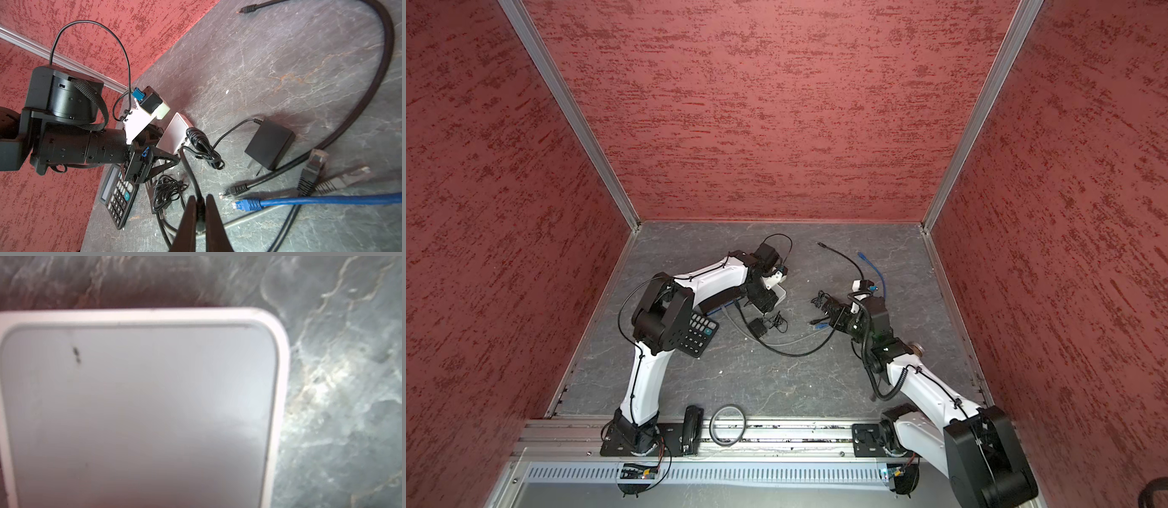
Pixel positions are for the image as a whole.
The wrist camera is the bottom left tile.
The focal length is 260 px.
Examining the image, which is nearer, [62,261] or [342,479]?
[62,261]

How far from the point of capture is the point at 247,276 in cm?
8.0

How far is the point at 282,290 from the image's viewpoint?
3.29 inches

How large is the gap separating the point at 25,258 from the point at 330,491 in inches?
4.83

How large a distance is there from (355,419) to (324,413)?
0.010 m

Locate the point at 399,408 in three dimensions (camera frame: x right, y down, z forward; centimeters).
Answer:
(6.1, 0.8, 10.1)

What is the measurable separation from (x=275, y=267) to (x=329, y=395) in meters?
0.041

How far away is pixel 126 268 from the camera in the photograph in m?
0.072

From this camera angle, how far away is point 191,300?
0.257 ft

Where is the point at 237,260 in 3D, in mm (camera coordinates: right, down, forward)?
(9, -32, 79)

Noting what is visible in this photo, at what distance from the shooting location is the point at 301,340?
3.48 inches

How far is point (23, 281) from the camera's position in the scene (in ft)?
0.216

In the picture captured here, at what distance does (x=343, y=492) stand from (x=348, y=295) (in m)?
0.063

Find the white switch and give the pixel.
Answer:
[134,420]

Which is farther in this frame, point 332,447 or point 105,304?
point 332,447

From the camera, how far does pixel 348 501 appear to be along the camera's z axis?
0.350 feet

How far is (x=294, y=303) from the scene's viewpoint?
85 millimetres
